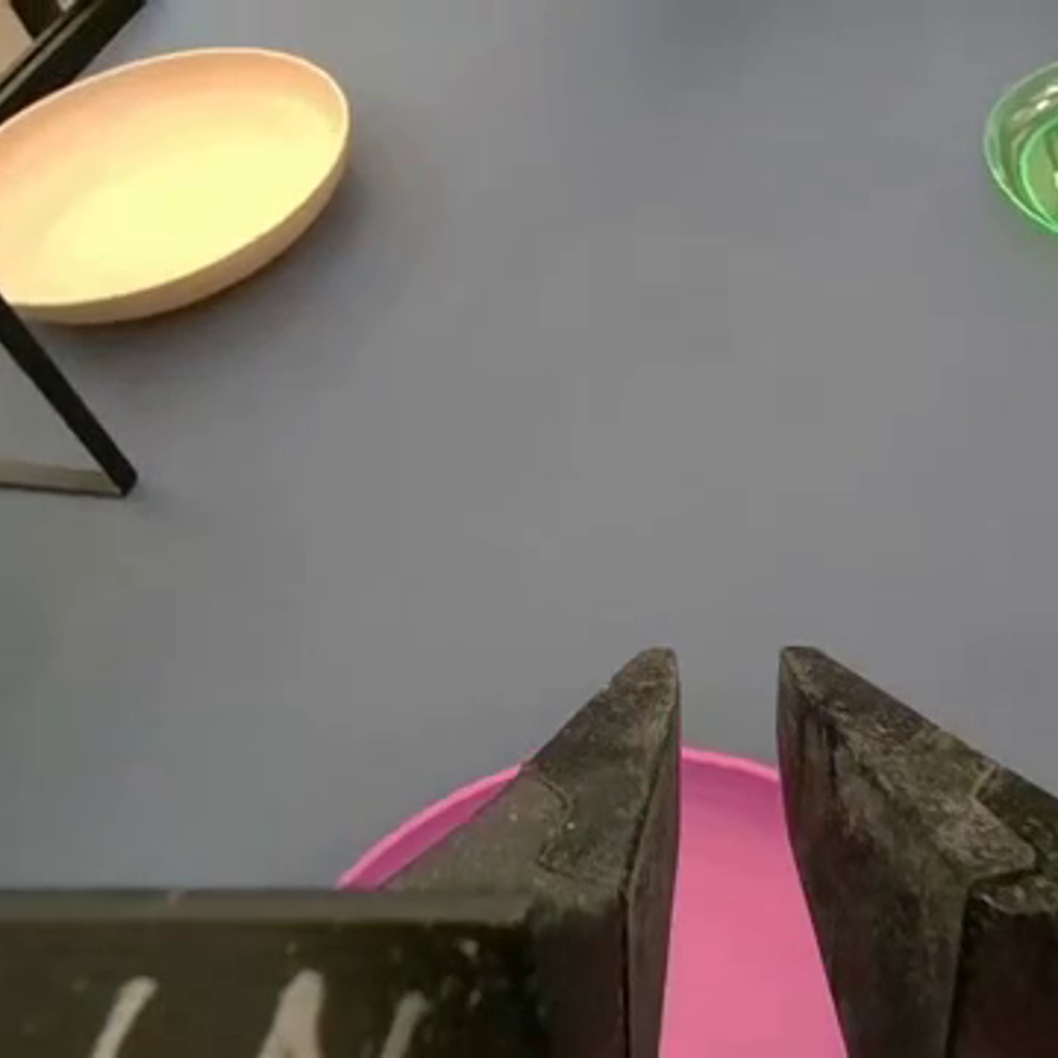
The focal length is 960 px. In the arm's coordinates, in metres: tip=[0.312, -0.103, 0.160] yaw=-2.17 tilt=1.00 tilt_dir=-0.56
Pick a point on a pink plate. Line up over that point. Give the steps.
Pink plate: pixel (747, 997)
Where the gripper would land: (722, 1005)
Gap right in the picture ≈ 0.007 m
Gap up in the picture ≈ 0.001 m
Picture right, in the arm's axes = (cos(yaw), sin(yaw)) = (cos(-2.17), sin(-2.17)) = (-0.564, -0.826)
Picture up, in the arm's axes = (-sin(yaw), cos(yaw)) = (0.826, -0.564)
Move = gap right * picture right + gap up * picture up = 0.007 * (-0.564, -0.826) + 0.001 * (0.826, -0.564) = (-0.003, -0.006) m
Goal = tip + move = (0.312, -0.103) + (-0.003, -0.006) = (0.309, -0.109) m
Distance to move = sqrt((-0.003)^2 + (-0.006)^2) = 0.007 m
Already lined up (within 0.02 m)? 0.007 < 0.02, so yes
